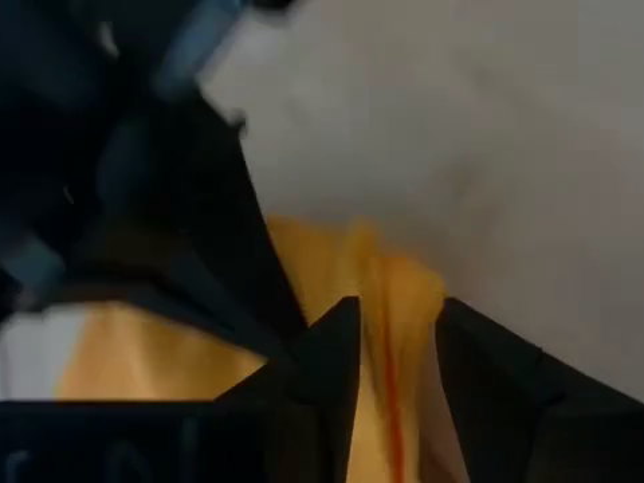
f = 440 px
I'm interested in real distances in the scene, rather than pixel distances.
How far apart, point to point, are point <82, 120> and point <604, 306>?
5.5 inches.
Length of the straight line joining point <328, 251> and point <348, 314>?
2.3 inches.
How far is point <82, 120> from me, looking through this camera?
4.3 inches.
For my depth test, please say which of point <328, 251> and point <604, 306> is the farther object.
Point <328, 251>.
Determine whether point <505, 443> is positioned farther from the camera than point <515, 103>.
No.
